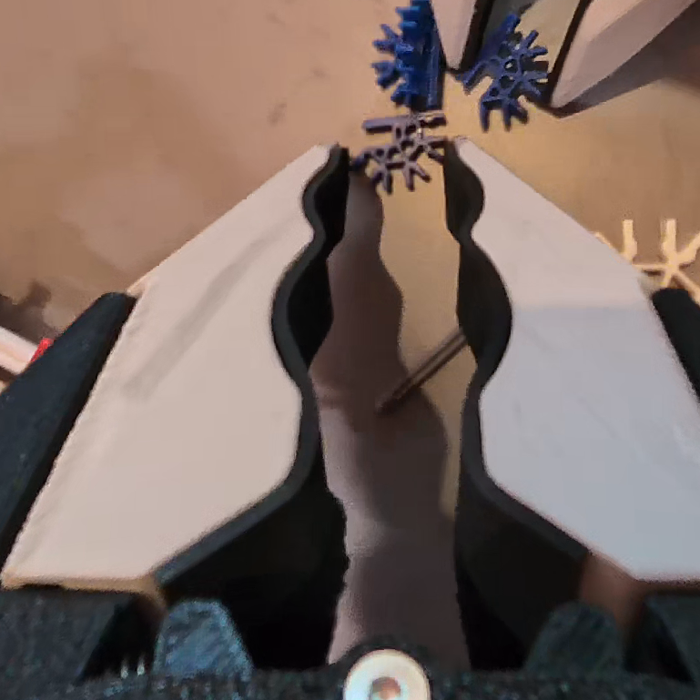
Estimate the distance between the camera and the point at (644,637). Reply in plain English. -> Relative to the camera, the point at (644,637) sits at a depth of 66 millimetres.
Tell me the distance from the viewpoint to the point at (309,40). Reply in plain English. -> The camera is separated from the point at (309,40) by 152 millimetres.
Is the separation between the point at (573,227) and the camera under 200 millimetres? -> yes
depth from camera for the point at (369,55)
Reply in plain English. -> The point at (369,55) appears at a camera distance of 149 millimetres.
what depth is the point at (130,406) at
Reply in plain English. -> In this image, the depth of the point at (130,406) is roughly 83 millimetres.
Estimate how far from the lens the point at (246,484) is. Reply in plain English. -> From the viewpoint of this photo, the point at (246,484) is 74 millimetres away.
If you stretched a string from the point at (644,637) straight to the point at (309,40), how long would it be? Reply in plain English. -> The segment joining the point at (644,637) and the point at (309,40) has a length of 131 millimetres.
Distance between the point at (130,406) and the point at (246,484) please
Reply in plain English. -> The distance from the point at (130,406) to the point at (246,484) is 17 millimetres.
